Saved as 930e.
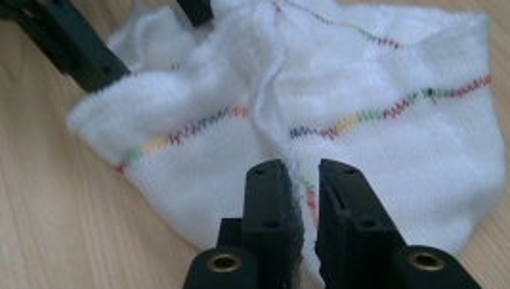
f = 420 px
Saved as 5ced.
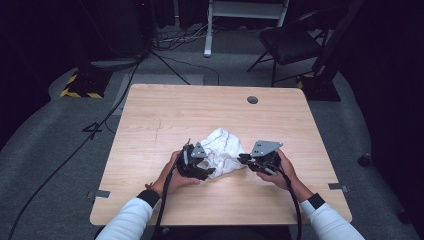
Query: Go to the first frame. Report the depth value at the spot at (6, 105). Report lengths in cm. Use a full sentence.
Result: The spot at (6, 105) sits 18.8 centimeters from the camera.
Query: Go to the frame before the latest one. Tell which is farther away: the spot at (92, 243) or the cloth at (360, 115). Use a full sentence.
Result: Ranking the spot at (92, 243) and the cloth at (360, 115) by depth, the farther comes out as the cloth at (360, 115).
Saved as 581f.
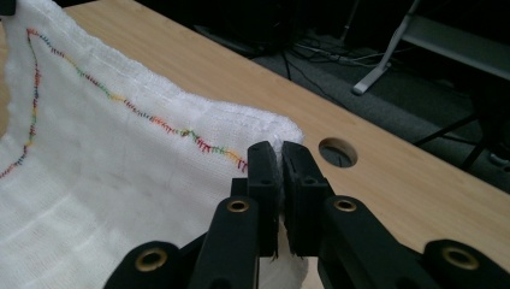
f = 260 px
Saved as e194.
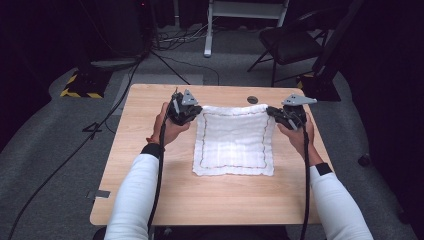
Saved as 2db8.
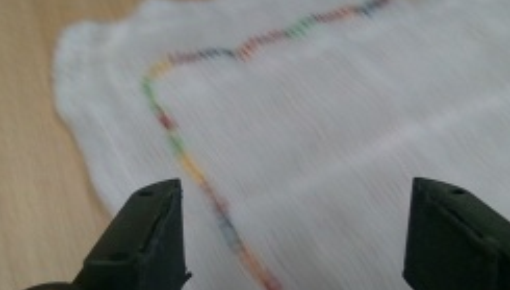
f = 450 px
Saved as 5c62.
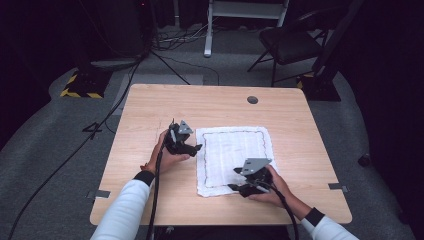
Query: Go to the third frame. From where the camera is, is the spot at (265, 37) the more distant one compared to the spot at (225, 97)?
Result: Yep
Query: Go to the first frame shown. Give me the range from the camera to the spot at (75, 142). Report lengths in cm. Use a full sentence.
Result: The distance between the lens and the spot at (75, 142) is 18.2 centimeters.
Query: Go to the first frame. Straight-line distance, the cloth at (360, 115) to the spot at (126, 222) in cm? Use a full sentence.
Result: As the crow flies, the cloth at (360, 115) to the spot at (126, 222) is 11.1 centimeters.
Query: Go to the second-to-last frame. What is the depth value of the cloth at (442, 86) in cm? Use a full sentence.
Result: The range from the camera to the cloth at (442, 86) is 17.2 centimeters.
